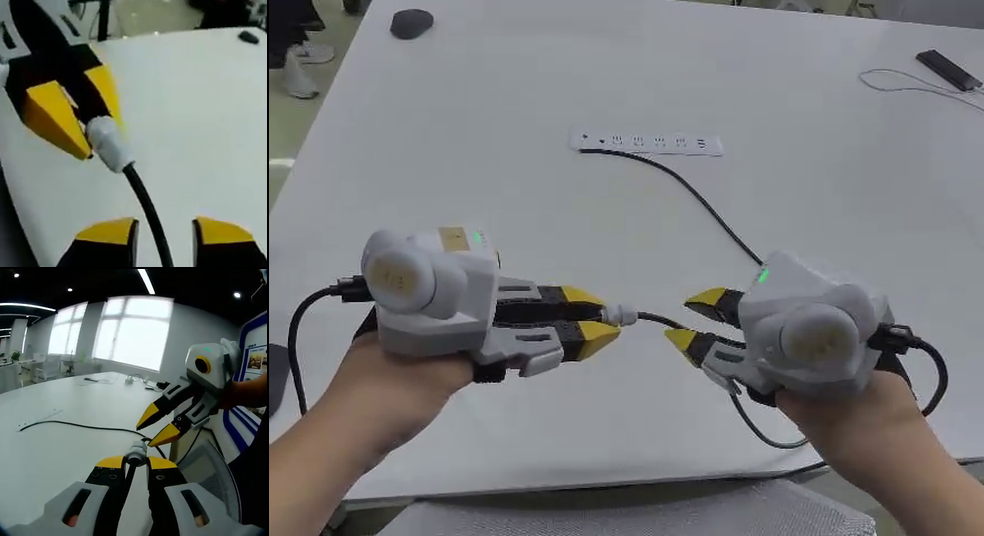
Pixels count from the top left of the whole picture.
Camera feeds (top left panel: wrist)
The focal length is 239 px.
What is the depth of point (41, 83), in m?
0.121
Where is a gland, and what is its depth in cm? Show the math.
Position in the image: (104, 141)
Edge pixels: (96, 118), (121, 173)
Apparent size = √((121 - 96)² + (173 - 118)²) = 60 px
Actual size ≈ 3.2 cm
Depth = focal length × actual size / apparent size = 239 × 3.2 / 60 = 12.7 cm
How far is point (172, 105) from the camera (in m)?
0.515
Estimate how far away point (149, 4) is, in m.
3.232
